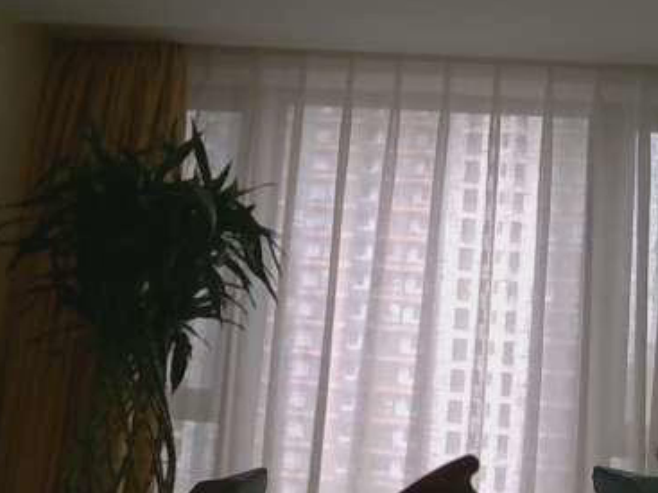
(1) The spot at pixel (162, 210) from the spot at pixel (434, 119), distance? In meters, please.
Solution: 1.28 m
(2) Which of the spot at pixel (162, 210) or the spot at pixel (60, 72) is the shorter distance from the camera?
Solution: the spot at pixel (162, 210)
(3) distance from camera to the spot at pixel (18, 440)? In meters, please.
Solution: 2.57 m
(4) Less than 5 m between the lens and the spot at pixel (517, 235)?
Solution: yes
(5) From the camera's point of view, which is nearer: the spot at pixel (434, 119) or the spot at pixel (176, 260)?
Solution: the spot at pixel (176, 260)
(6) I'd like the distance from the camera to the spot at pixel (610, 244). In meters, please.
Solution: 2.56 m
